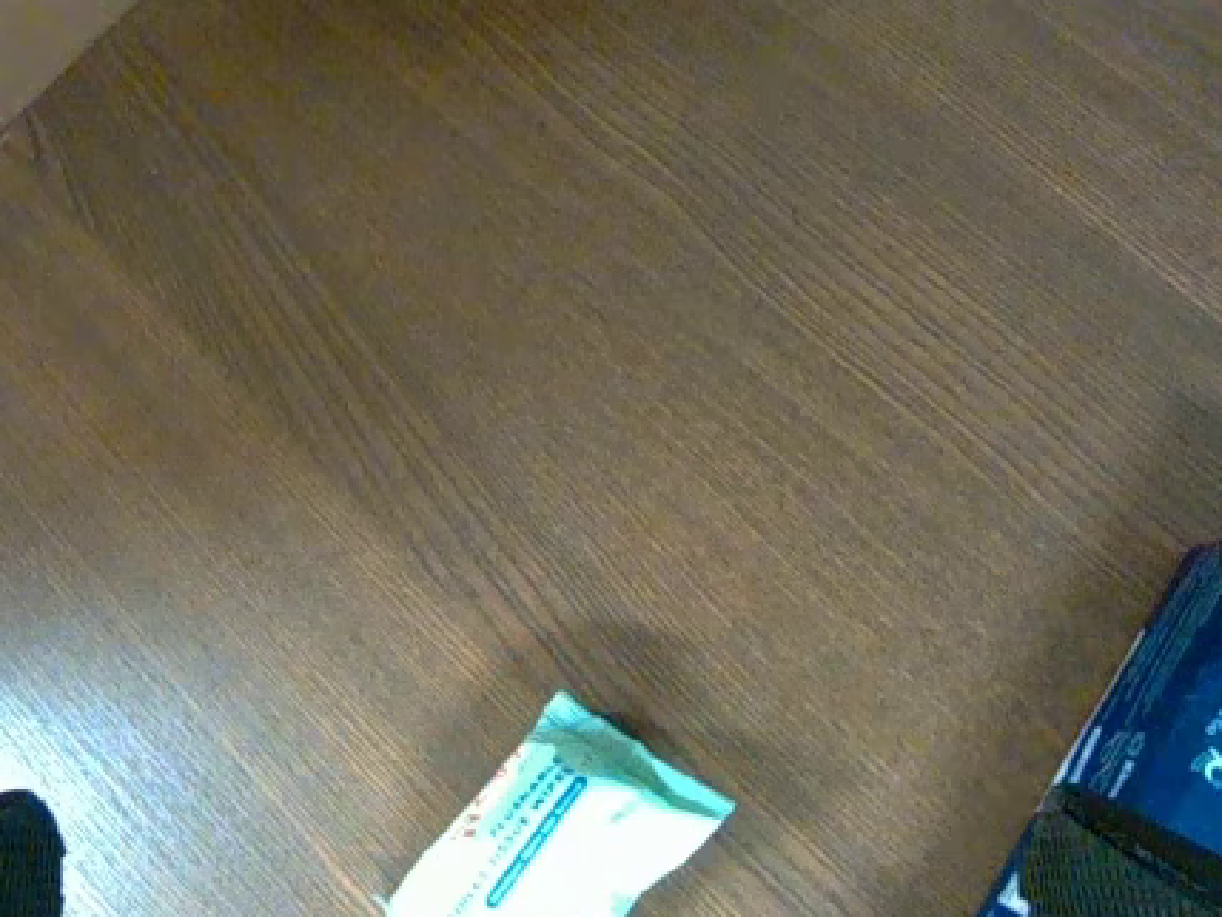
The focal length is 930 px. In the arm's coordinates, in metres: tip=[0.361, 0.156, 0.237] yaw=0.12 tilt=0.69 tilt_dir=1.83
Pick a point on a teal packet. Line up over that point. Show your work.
Teal packet: at (585, 821)
Where the gripper would land: (643, 765)
Gap right in the image ~ -0.018 m
Gap up in the image ~ -0.017 m
Image right, in the arm's axes = (cos(yaw), sin(yaw)) = (cos(0.12), sin(0.12)) = (0.993, 0.120)
Image up, in the arm's axes = (-sin(yaw), cos(yaw)) = (-0.120, 0.993)
Move = gap right * image right + gap up * image up = -0.018 * (0.993, 0.120) + (-0.017) * (-0.120, 0.993) = (-0.016, -0.019) m
Goal = tip + move = (0.361, 0.156) + (-0.016, -0.019) = (0.345, 0.137) m
Length of the move = sqrt((-0.016)**2 + (-0.019)**2) = 0.025 m
Already lined up (within 0.02 m)? 0.025 >= 0.02, so no
